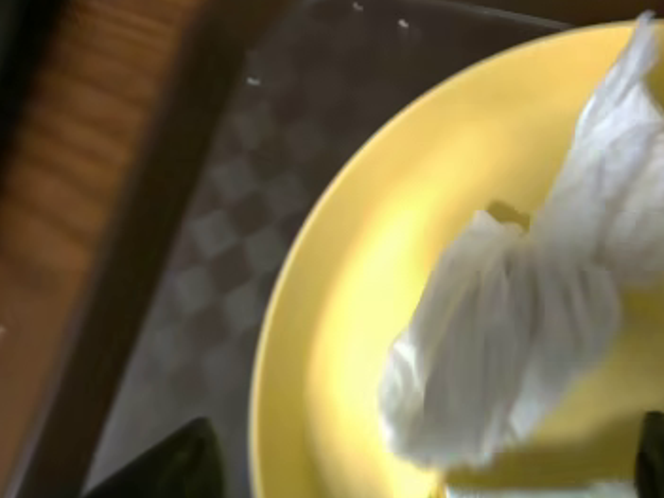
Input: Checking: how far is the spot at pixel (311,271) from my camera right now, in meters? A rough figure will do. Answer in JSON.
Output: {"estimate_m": 0.16}
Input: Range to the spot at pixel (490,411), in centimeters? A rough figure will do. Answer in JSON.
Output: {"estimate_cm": 15}
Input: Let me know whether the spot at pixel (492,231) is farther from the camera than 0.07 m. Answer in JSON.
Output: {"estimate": true}
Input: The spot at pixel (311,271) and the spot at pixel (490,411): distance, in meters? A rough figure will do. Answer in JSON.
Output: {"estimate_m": 0.06}
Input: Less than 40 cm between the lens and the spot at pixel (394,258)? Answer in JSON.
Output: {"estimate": true}
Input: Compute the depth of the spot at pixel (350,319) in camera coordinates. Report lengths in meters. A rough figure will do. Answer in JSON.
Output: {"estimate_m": 0.17}
